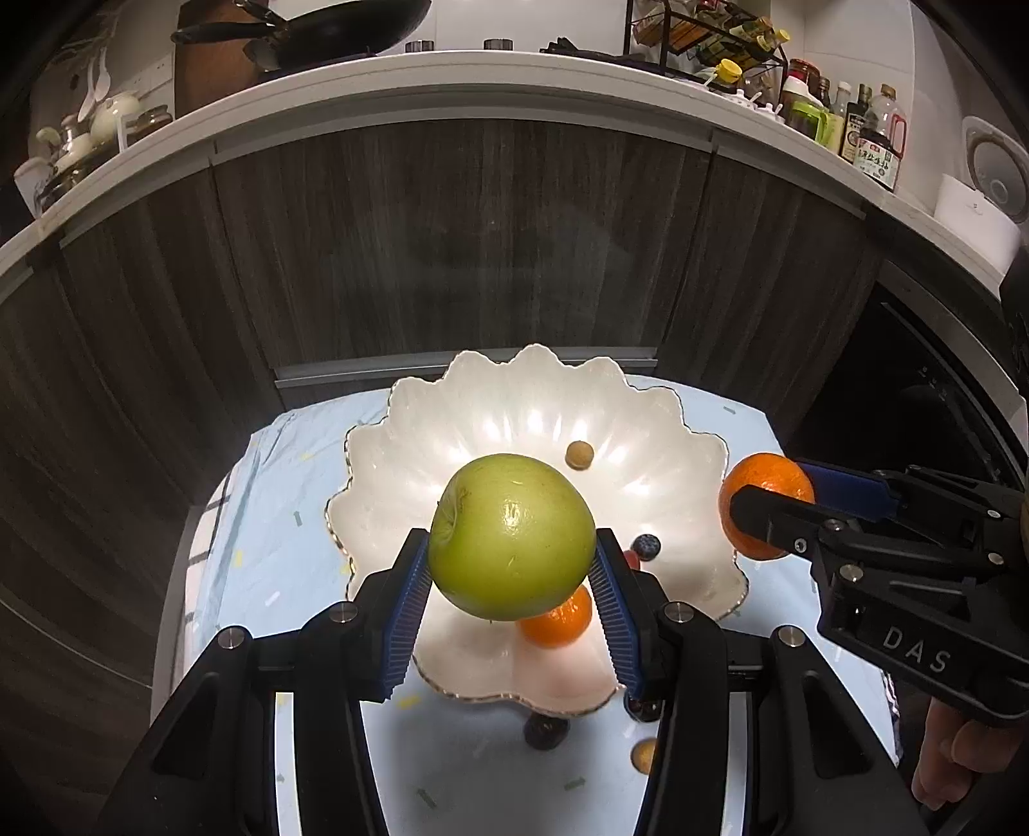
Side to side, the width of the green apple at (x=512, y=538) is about 43 millimeters.
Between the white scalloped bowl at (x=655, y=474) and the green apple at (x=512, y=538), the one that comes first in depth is the green apple.
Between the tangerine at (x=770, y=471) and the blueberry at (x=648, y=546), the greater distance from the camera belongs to the blueberry.
